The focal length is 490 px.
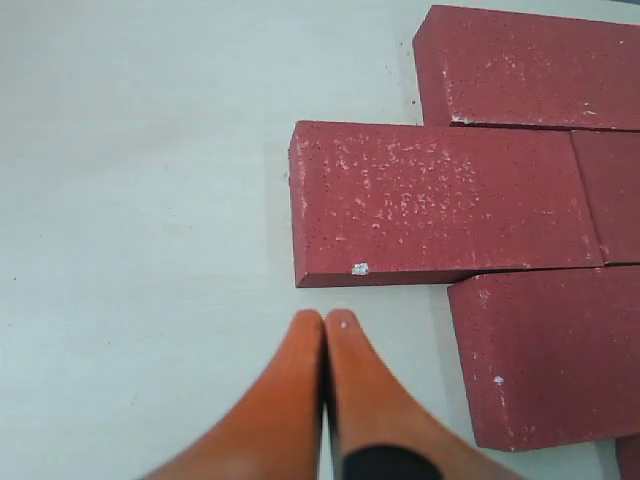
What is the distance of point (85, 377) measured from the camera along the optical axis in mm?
332

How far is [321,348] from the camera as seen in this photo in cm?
9.5

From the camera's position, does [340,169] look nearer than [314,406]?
No

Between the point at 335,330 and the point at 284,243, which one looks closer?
the point at 335,330

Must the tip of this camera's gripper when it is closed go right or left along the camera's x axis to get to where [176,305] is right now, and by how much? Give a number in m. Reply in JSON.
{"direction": "left", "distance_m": 0.105}

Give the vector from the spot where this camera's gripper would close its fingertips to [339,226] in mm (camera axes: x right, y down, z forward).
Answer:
(13, -25, 233)

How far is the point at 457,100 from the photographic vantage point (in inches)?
16.14

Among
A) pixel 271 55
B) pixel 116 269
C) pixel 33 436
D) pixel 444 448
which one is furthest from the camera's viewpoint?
pixel 271 55

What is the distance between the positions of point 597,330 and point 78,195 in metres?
0.397

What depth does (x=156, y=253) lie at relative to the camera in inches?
14.50

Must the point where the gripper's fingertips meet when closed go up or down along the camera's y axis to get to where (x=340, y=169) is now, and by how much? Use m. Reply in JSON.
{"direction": "up", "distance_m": 0.068}

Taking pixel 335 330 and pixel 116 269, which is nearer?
pixel 335 330

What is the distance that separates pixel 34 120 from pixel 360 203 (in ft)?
0.849

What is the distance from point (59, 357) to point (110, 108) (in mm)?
193

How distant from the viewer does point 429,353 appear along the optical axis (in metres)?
0.385

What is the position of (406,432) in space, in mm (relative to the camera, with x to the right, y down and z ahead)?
(12, 29, 68)

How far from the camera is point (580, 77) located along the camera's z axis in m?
0.443

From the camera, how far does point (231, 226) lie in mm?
387

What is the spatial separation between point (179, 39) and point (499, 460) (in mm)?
427

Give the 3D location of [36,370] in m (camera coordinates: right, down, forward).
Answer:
(-0.186, 0.101, 0.328)

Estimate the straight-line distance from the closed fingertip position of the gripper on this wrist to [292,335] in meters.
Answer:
0.022

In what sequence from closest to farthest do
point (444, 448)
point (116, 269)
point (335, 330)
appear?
1. point (444, 448)
2. point (335, 330)
3. point (116, 269)

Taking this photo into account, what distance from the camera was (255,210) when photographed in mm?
395

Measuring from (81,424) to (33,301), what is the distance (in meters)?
0.089

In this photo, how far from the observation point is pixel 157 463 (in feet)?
1.063

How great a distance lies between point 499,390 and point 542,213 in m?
0.142

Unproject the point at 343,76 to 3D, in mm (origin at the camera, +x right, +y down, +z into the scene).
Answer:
(23, -130, 456)
